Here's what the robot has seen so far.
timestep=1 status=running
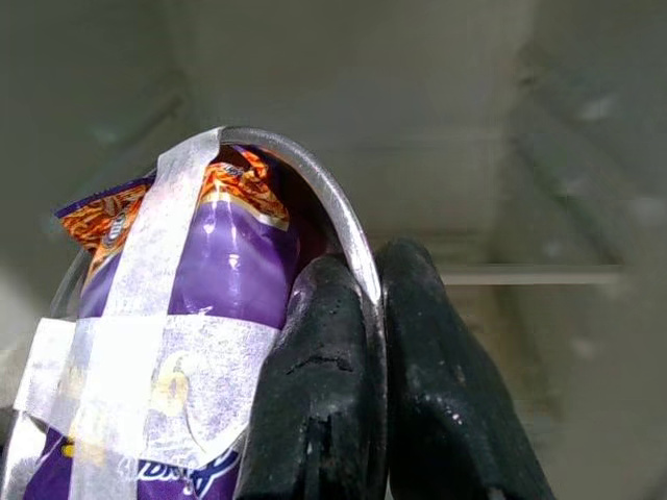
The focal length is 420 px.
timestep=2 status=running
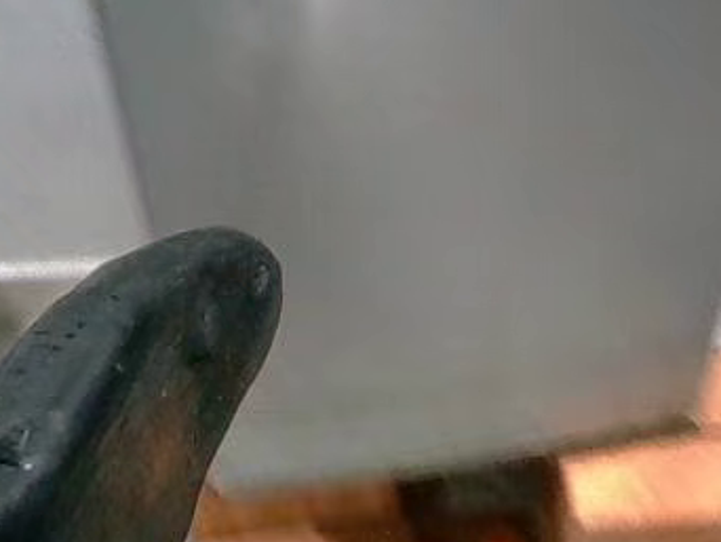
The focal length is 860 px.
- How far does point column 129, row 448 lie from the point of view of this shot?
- 7.1 cm
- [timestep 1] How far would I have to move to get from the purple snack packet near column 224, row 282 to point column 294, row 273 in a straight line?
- 2.1 cm
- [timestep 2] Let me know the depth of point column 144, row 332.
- 7.4 cm
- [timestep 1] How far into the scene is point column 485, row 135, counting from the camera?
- 44.8 cm
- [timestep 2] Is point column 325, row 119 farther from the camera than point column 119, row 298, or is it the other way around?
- point column 325, row 119
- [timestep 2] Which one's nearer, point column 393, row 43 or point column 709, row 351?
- point column 393, row 43
